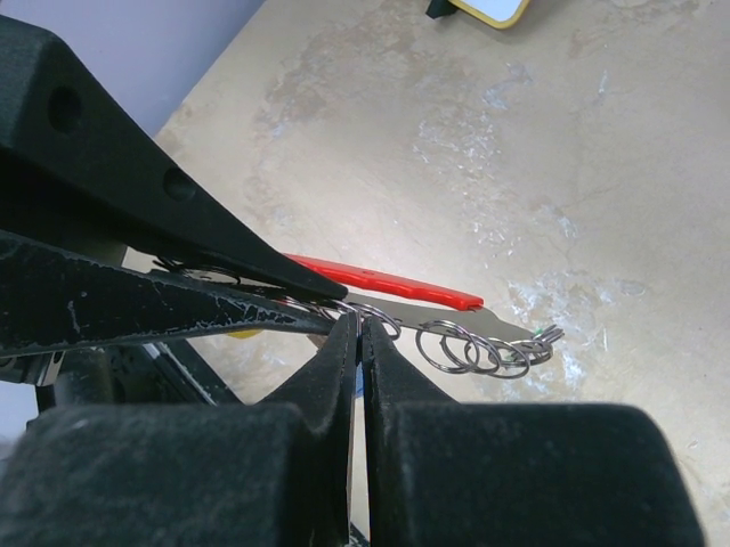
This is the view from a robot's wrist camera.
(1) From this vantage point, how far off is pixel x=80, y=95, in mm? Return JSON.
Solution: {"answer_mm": 78}
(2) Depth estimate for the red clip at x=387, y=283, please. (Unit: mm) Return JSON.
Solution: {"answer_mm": 207}
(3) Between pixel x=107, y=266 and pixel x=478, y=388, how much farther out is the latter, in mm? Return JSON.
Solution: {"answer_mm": 322}
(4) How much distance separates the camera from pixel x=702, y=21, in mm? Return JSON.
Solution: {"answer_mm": 432}
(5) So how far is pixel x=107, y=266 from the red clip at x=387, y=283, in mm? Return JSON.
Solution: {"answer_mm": 131}
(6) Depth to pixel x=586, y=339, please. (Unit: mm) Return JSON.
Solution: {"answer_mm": 398}
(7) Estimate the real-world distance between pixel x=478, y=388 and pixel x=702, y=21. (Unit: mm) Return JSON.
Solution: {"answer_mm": 418}
